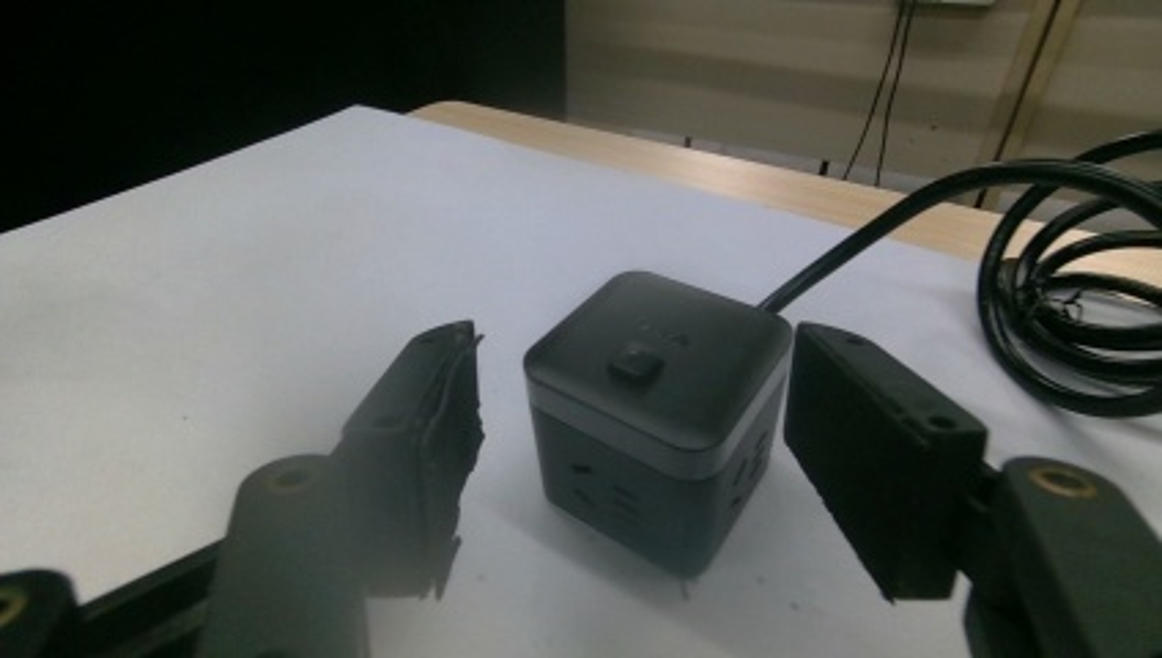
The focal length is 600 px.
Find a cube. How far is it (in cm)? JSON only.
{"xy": [659, 412], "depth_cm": 14.5}
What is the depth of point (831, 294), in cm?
27.3
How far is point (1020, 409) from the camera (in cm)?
21.2
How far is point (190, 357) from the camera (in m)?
0.267
